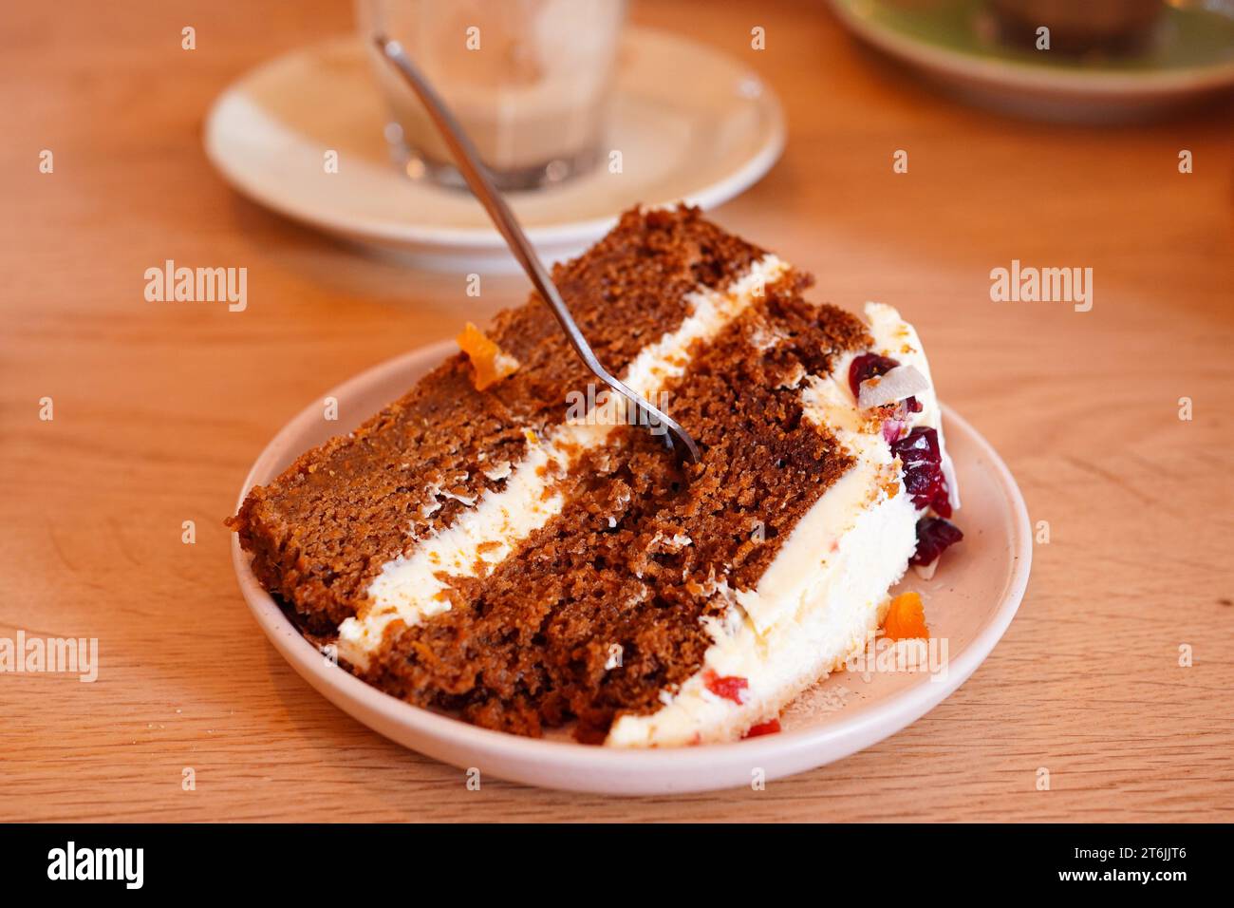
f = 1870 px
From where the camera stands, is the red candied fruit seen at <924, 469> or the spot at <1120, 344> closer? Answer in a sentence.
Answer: Of the red candied fruit seen at <924, 469> and the spot at <1120, 344>, the shallower in depth is the red candied fruit seen at <924, 469>.
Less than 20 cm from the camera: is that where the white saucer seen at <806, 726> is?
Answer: Nope.
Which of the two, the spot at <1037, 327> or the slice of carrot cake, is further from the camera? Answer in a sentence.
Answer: Comparing the spot at <1037, 327> with the slice of carrot cake, the object at greater depth is the spot at <1037, 327>.
